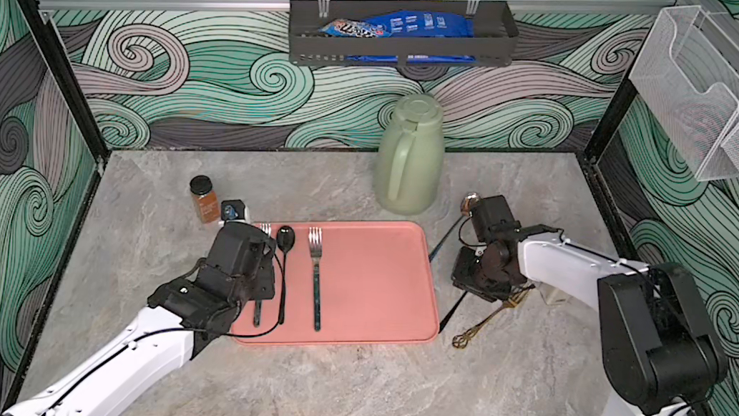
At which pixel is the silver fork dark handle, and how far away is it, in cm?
(315, 234), 105.8 cm
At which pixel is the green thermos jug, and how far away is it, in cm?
(410, 152), 94.9 cm
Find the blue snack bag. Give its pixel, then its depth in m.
(398, 23), 0.945 m
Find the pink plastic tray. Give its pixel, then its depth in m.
(363, 283), 0.994 m
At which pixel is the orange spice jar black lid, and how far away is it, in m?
(201, 185), 1.040 m
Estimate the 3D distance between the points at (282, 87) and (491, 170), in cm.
51.7
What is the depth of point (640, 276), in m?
0.54
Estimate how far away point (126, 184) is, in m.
1.17
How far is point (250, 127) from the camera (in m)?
1.22
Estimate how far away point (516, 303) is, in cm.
96.4
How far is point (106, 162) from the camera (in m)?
1.23
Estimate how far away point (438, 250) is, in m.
1.06
